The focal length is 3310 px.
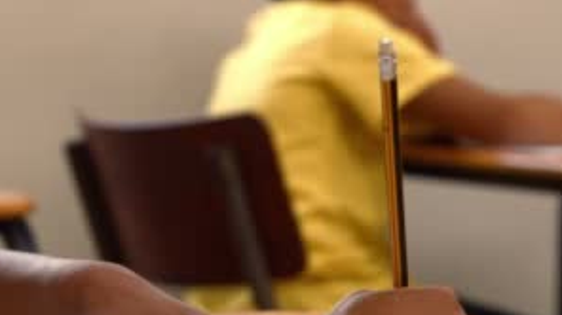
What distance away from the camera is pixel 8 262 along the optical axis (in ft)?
7.46

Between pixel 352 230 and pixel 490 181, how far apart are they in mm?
231

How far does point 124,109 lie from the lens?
6316 mm

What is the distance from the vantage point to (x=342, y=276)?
5079mm

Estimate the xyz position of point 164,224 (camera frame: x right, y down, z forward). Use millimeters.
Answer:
(-163, 94, 4622)

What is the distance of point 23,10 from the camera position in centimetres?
606

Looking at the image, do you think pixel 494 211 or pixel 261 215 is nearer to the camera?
pixel 261 215

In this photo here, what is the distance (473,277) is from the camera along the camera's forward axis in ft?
23.0

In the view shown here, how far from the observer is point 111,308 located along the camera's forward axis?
2.10 meters

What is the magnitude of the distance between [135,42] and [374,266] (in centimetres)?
126

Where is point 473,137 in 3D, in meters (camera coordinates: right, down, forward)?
(0.32, -0.03, 5.47)

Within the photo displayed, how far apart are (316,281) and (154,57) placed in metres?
1.38

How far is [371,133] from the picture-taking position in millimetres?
5409

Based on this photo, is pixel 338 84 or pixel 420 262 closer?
pixel 338 84

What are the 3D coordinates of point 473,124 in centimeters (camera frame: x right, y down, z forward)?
(32, -5, 542)

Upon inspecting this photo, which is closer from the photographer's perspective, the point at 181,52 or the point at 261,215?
the point at 261,215

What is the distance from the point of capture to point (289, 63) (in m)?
5.27

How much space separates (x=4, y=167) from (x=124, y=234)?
137 cm

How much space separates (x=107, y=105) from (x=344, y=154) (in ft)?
3.55

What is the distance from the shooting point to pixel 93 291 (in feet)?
6.98

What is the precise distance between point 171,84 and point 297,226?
1.77 meters
